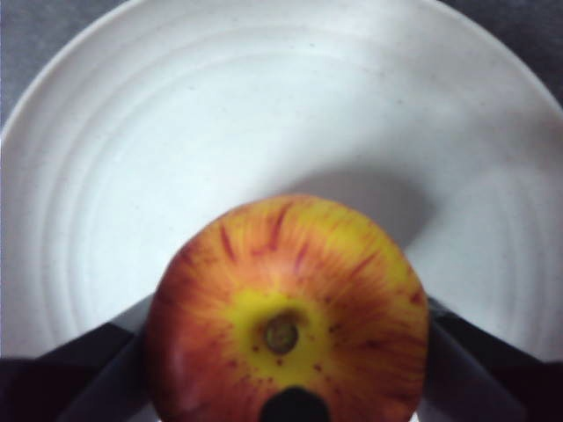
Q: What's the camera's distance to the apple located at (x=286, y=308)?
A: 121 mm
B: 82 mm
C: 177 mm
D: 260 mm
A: B
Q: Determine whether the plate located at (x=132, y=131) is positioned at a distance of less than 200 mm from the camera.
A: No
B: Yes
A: B
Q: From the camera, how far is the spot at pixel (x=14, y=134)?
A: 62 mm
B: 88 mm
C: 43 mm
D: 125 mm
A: D
